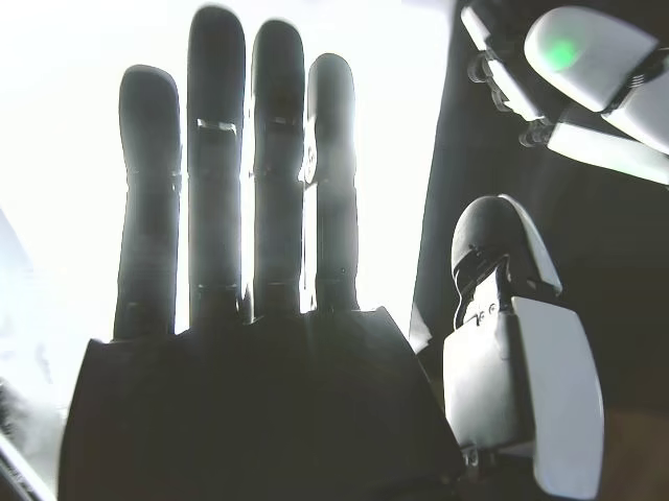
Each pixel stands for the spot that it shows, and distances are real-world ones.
(1) What is the distance between the point at <111, 67> and the point at <25, 377>, measured point to point?
Solution: 34.6 cm
(2) What is the distance between the point at <75, 344> and the point at <84, 257>, measured point to point?
Solution: 11.5 cm
(3) What is the distance between the point at <12, 422> and the point at <6, 331>, measured point to point?
Solution: 10.3 cm
(4) The point at <6, 331> — depth?
Solution: 34.0 cm
(5) The point at <12, 422> — depth?
Solution: 34.4 cm
(6) Given the point at <84, 257> and the point at <111, 67>, return the one closer to the camera.
Solution: the point at <111, 67>
